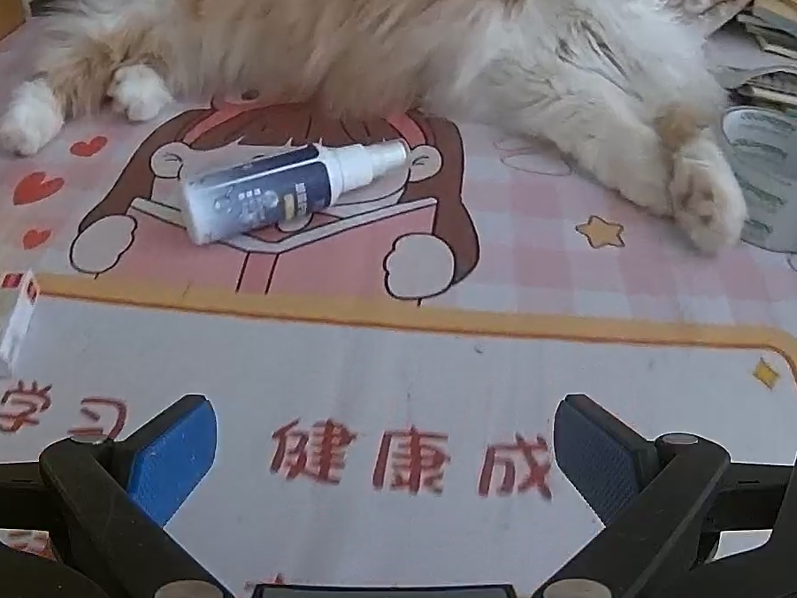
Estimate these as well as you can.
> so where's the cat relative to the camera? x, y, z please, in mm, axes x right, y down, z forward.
(15, -135, 368)
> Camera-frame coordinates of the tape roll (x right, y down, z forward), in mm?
(200, -32, 285)
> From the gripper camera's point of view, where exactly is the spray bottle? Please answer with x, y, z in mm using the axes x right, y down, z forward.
(-44, -26, 307)
